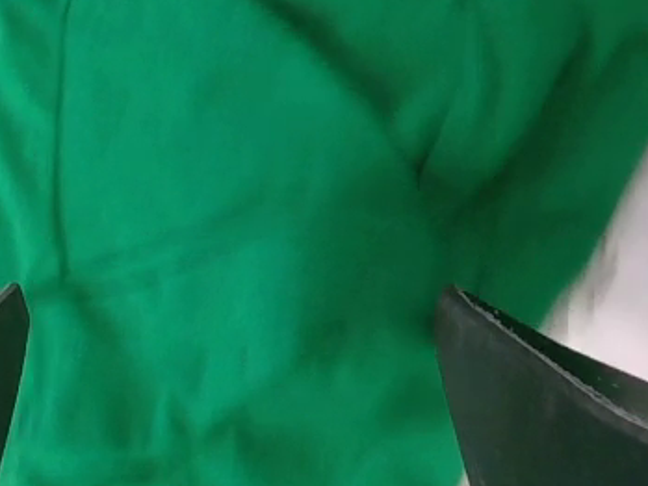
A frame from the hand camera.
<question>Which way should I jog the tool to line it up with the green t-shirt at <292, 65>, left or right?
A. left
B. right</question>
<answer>B. right</answer>
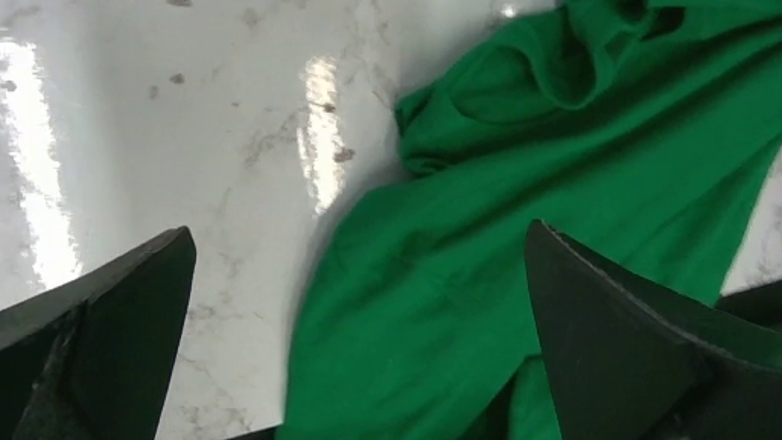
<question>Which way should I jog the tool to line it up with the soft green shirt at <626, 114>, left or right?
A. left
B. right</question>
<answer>B. right</answer>
